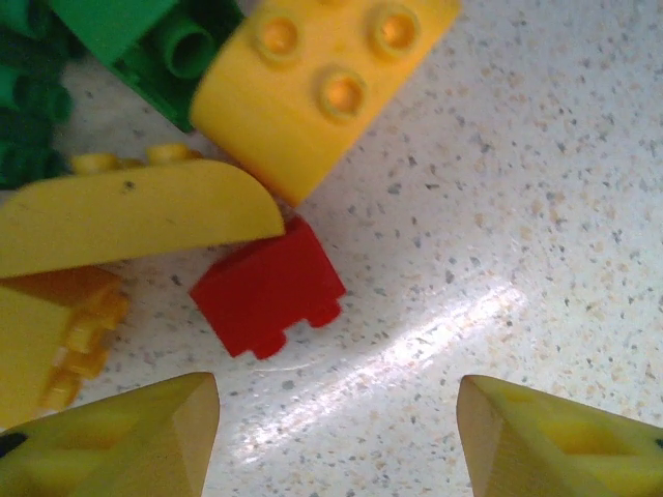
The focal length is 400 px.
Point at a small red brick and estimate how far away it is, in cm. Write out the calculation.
Position in the image: (267, 300)
Edge pixels: (212, 327), (329, 260)
Apparent span = √((329 − 212)² + (327 − 260)²) = 135 px
Actual span ≈ 3.1 cm
Distance = focal length × actual span ÷ apparent span = 400 × 3.1 ÷ 135 = 9.2 cm
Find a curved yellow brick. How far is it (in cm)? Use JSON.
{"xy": [136, 212], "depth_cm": 8.6}
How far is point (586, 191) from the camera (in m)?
0.133
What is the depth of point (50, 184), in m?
0.083
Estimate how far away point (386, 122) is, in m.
0.121
